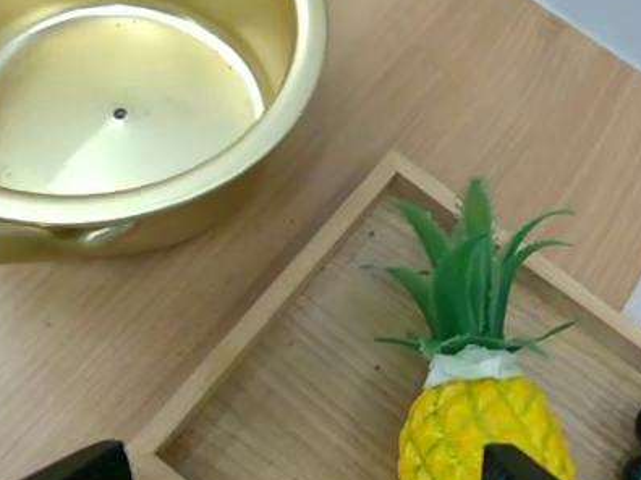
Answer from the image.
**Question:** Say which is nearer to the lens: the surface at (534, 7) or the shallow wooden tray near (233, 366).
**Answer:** The shallow wooden tray near (233, 366), it seems.

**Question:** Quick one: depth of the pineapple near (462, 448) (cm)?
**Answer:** Depth: 18.0 cm.

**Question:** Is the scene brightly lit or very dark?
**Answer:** Brightly lit

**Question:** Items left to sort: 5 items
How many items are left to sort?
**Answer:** There are 5 items left to sort.

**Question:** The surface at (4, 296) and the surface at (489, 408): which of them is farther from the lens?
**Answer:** It would be the surface at (4, 296).

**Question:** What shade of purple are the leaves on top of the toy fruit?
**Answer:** They're green, not purple

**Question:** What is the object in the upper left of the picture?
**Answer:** It is an open, gold-coloured metal pot.

